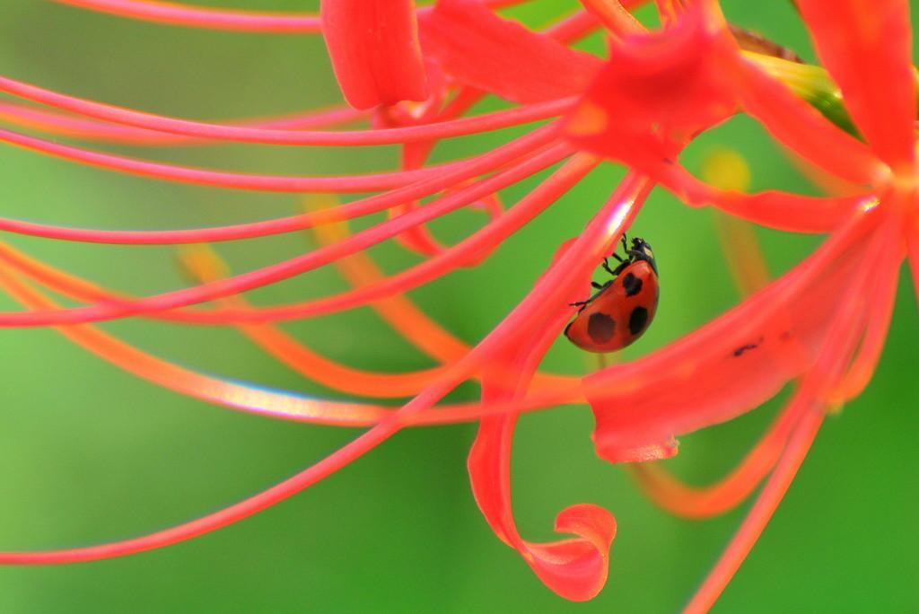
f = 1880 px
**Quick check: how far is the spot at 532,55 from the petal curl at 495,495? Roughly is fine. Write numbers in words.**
Two centimetres.

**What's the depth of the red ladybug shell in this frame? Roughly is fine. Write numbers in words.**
Twelve centimetres.

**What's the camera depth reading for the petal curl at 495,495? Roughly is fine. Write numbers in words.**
Ten centimetres.

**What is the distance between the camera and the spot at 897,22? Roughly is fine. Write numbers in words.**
Eight centimetres.

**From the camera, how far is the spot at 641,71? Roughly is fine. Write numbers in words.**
Seven centimetres.

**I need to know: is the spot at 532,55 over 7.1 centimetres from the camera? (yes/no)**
Yes.

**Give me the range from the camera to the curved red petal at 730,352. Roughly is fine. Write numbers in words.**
Nine centimetres.

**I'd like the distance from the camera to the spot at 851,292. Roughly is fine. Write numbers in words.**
Nine centimetres.

